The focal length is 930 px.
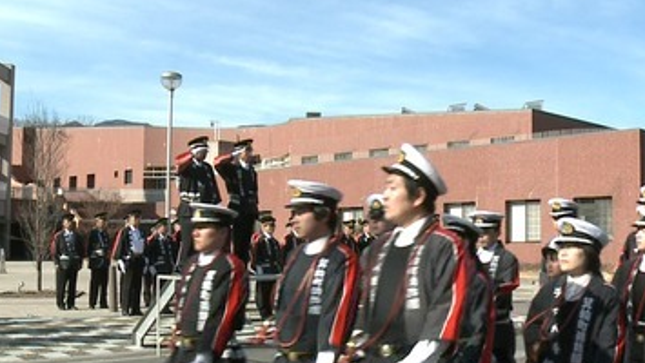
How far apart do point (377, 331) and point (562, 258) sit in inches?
63.1

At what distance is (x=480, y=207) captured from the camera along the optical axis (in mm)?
38517

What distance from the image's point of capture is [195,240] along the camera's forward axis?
615 cm

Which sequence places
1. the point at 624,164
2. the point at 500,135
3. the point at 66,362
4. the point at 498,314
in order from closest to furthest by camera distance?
the point at 498,314 < the point at 66,362 < the point at 624,164 < the point at 500,135

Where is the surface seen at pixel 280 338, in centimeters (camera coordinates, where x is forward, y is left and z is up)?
(540, 24, -91)

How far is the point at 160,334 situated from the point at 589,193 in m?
24.3

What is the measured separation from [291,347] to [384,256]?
3.50 feet

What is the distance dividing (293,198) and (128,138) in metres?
62.5

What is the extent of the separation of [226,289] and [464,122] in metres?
45.5

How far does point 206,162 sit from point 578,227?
731 centimetres

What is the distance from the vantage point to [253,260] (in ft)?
60.3

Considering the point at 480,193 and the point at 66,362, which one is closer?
the point at 66,362

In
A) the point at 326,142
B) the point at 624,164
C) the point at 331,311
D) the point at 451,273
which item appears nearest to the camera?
the point at 451,273

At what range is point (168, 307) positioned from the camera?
48.9ft

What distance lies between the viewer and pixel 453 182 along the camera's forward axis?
39.7 metres

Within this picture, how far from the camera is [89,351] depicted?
44.2 feet

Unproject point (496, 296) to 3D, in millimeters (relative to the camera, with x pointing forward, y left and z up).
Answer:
(7599, -1448, -959)

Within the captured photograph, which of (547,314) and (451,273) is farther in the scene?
(547,314)

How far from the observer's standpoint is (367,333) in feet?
14.8

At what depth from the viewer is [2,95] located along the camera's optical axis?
5359 centimetres

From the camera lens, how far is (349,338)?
5083mm

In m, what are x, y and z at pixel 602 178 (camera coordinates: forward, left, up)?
(34.44, -10.59, 0.11)
